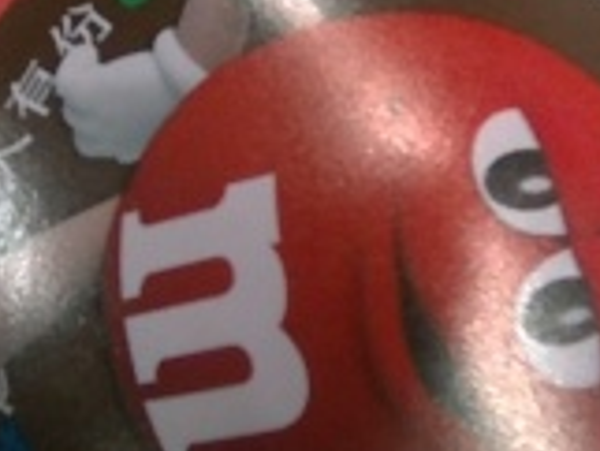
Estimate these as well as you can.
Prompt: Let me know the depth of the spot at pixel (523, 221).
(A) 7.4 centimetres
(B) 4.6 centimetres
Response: B

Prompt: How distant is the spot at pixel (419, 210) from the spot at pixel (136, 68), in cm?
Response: 1.8 centimetres

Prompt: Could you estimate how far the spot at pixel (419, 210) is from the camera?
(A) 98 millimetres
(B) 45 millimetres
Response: B

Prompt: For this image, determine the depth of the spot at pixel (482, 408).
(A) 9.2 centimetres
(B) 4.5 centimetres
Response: B

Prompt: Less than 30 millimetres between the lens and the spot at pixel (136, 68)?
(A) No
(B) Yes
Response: A

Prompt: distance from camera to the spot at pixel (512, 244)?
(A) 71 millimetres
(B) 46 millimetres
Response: B

